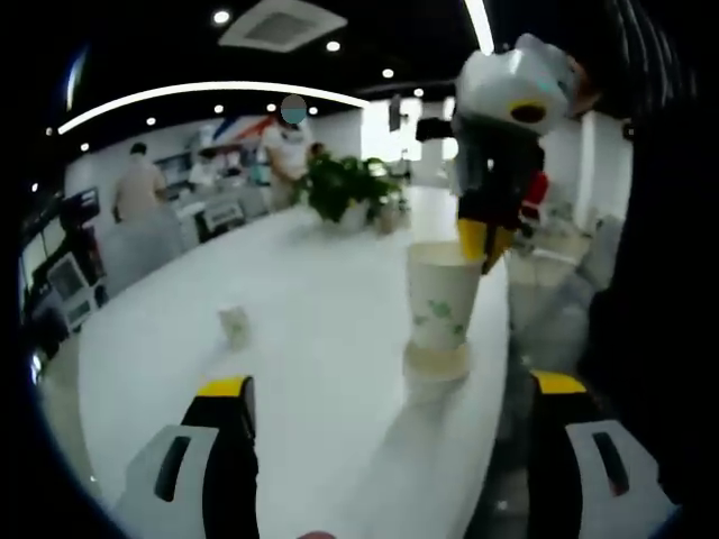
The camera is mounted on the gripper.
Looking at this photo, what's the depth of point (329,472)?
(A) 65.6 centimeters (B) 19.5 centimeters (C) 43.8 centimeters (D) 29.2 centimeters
B
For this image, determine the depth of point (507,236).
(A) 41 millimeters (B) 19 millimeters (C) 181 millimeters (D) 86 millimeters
C
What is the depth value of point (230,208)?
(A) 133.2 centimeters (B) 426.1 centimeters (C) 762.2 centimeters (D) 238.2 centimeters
D
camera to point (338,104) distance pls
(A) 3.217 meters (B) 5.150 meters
B
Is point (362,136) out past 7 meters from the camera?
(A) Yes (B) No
B
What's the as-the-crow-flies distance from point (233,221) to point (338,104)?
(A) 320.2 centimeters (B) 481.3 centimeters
B
